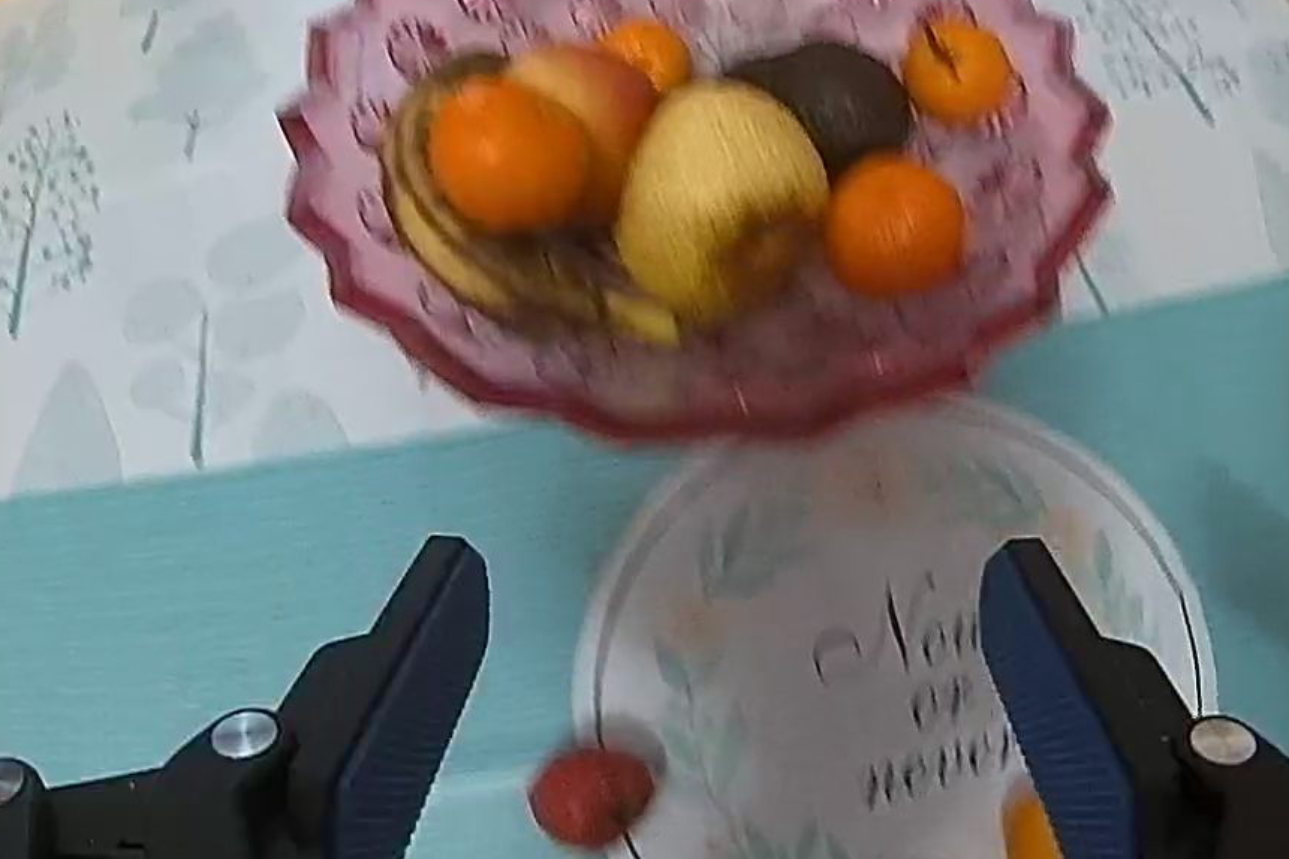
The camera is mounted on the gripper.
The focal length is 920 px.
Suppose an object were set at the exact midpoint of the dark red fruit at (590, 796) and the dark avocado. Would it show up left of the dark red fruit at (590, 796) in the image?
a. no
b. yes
a
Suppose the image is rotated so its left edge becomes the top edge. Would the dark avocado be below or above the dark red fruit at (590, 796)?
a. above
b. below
b
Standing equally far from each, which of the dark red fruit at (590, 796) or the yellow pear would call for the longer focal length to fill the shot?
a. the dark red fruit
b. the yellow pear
a
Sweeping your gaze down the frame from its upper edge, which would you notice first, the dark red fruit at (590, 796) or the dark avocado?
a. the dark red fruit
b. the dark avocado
b
